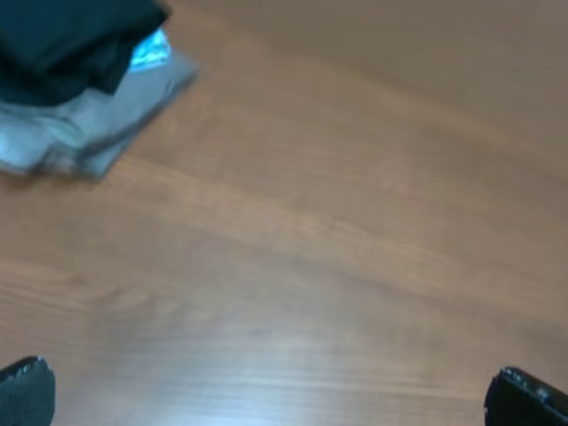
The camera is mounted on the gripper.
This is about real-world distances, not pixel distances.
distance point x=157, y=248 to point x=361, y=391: 23.7 centimeters
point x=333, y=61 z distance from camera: 80.0 centimeters
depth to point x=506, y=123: 85.5 centimeters
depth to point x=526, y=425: 8.2 centimeters
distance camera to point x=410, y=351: 47.3 centimeters
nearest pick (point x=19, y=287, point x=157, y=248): Point x=19, y=287
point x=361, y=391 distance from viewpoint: 42.5 centimeters
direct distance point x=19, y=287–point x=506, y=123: 82.7 centimeters
